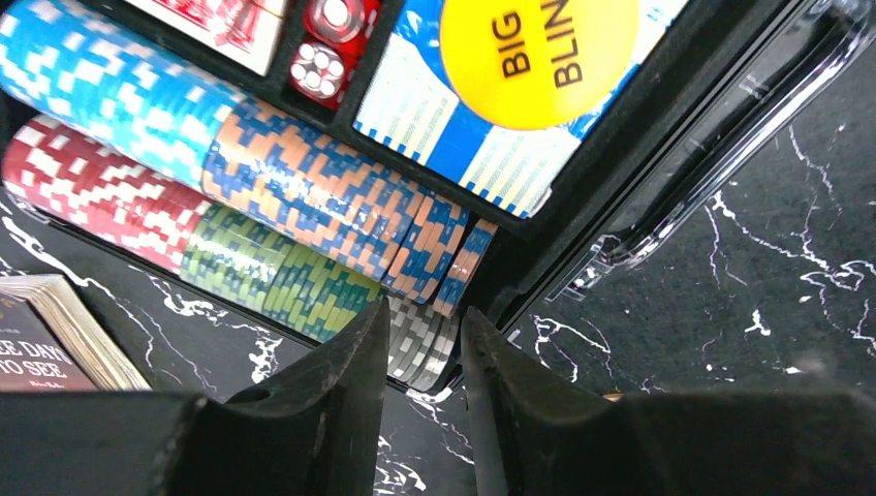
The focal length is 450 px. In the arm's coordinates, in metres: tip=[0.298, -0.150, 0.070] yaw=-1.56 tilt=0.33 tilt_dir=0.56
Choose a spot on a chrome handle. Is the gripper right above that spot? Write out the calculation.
Chrome handle: at (622, 248)
Going straight down, the gripper lands at: (425, 295)
Gap right in the picture ≈ 0.071 m
Gap up in the picture ≈ 0.002 m
Picture right, in the arm's axes = (cos(yaw), sin(yaw)) = (cos(-1.56), sin(-1.56)) = (0.011, -1.000)
Picture up, in the arm's axes = (-sin(yaw), cos(yaw)) = (1.000, 0.011)
Move = gap right × picture right + gap up × picture up = 0.071 × (0.011, -1.000) + 0.002 × (1.000, 0.011) = (0.003, -0.071) m
Goal = tip + move = (0.298, -0.150) + (0.003, -0.071) = (0.301, -0.221) m
Length of the move = √(0.003² + (-0.071)²) = 0.071 m
Lined up (within 0.02 m)? 0.071 ≥ 0.02, so no
